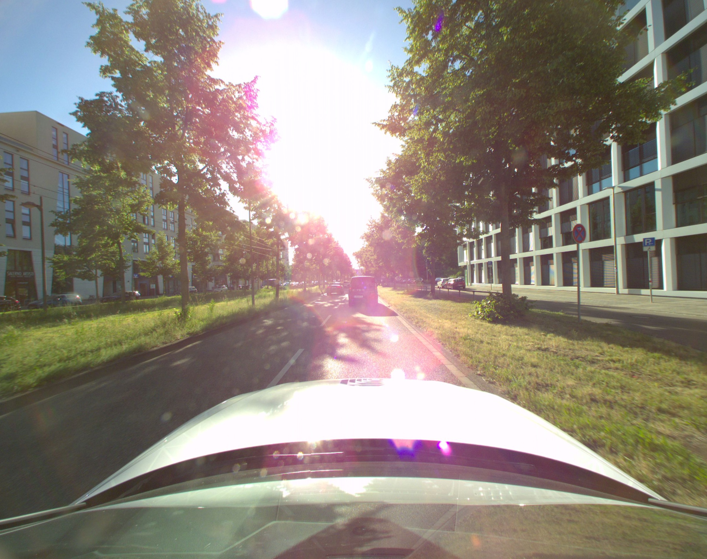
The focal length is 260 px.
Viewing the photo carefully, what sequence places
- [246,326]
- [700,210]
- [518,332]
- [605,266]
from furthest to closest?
1. [605,266]
2. [700,210]
3. [246,326]
4. [518,332]

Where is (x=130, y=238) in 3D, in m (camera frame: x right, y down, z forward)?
(-17.81, -3.03, 20.64)

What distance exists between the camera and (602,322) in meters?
7.99

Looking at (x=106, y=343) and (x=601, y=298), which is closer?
(x=106, y=343)

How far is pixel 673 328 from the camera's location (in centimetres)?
725

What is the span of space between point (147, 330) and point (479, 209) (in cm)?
1121

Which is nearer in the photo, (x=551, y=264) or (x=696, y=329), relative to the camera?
(x=696, y=329)

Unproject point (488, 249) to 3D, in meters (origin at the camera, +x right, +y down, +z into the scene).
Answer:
(17.75, -3.80, 36.19)

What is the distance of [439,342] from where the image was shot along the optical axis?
20.1 feet

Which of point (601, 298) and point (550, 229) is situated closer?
point (601, 298)

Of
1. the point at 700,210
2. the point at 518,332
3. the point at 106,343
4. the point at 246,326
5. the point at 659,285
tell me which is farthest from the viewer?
the point at 659,285

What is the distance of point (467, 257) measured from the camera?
41.9 metres

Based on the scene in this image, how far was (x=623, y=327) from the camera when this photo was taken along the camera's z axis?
7.04 m

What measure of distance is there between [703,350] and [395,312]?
8.61 m

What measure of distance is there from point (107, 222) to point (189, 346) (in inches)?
644

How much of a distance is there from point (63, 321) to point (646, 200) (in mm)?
31583

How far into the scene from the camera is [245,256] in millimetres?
39920

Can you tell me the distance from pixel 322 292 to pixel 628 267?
2645 centimetres

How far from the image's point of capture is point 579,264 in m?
21.2

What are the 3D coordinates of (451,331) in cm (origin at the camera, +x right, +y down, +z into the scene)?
(250, 142, 714)

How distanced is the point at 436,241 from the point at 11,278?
4932 cm

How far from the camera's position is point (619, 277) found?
57.6 feet

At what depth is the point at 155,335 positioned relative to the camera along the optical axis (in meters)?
6.61
